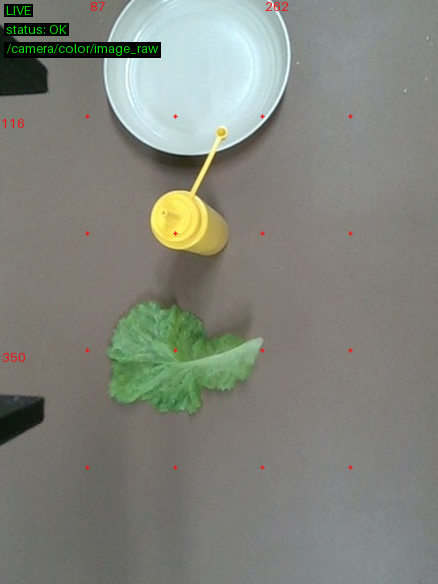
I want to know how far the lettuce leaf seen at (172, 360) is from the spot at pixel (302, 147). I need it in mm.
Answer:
261
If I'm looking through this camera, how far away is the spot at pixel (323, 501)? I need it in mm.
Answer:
531
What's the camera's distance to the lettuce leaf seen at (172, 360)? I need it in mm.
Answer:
531
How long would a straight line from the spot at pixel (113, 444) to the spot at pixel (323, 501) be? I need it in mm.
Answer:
231
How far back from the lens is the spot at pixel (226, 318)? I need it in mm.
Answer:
547
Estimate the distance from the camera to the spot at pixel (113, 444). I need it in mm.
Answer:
562
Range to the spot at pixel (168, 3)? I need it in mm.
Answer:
546
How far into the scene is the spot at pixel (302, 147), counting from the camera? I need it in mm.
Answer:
538
